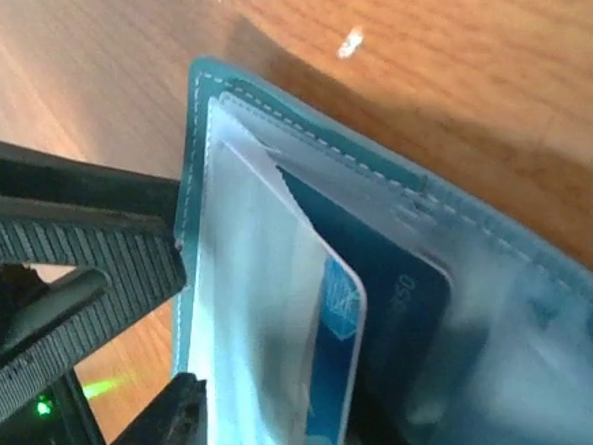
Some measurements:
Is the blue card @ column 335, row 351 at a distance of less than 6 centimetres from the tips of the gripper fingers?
Yes

